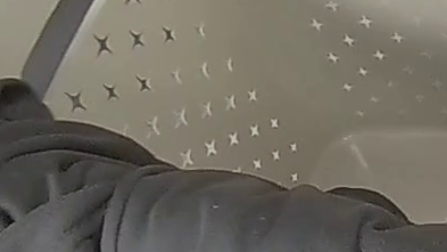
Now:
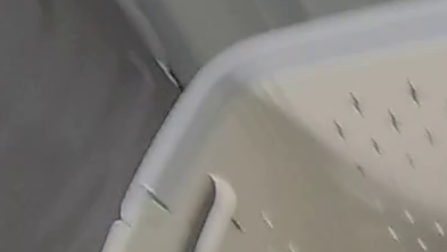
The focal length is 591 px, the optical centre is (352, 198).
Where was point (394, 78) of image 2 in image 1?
out of view
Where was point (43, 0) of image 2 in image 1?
out of view
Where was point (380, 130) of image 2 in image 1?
out of view
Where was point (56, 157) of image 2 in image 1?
out of view
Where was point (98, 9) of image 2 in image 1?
out of view
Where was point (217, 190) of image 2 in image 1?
out of view
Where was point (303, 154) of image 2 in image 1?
out of view
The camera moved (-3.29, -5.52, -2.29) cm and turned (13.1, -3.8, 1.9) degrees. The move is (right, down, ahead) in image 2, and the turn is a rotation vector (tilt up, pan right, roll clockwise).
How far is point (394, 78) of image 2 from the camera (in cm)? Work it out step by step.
Match in image 1: out of view, so can't triangulate
Depth ≈ 36.5 cm
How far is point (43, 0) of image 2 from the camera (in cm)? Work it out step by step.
Match in image 1: out of view, so can't triangulate
Depth ≈ 49.9 cm
